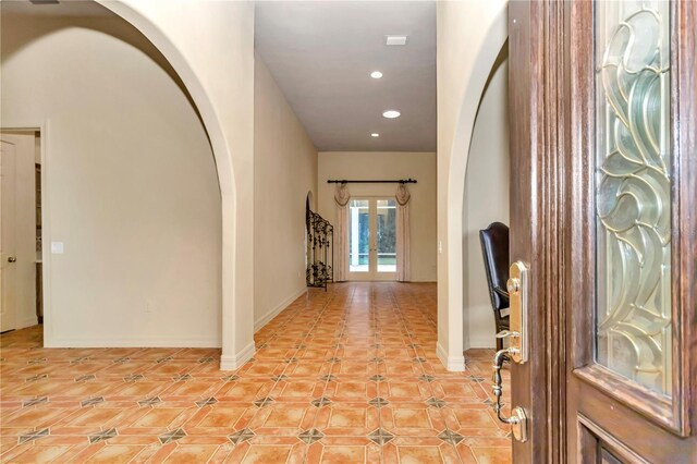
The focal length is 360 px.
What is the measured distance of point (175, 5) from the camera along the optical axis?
241 cm

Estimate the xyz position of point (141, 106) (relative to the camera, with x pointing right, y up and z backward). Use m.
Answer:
(-2.15, 1.31, -3.71)

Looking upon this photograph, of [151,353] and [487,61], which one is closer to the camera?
[487,61]

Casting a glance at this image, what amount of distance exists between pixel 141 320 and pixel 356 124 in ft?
16.8

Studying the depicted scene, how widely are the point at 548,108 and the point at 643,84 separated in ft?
0.47

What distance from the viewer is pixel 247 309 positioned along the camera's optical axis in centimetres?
340

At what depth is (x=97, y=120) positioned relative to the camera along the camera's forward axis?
3.74 metres

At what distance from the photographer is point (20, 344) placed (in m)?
3.80

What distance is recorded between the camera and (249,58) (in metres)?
3.57

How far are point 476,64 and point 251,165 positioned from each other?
2.20 metres

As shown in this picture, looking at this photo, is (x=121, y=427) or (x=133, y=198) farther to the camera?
(x=133, y=198)

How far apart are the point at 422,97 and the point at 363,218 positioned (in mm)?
4181

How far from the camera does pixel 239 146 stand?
10.7 ft

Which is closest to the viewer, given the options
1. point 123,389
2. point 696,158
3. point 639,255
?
point 696,158

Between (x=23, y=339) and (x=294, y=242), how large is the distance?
384cm

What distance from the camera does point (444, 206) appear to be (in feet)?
10.5

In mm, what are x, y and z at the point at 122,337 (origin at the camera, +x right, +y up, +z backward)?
(-2356, -1096, -3732)

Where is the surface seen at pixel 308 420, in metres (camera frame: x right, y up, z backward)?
(-0.24, -1.16, -2.20)

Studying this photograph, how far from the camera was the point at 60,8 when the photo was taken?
3.55 m

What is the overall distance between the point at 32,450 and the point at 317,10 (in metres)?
3.96

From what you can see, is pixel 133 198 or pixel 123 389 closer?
pixel 123 389

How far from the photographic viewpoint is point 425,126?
723 centimetres

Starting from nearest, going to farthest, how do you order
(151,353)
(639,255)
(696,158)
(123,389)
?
(696,158), (639,255), (123,389), (151,353)
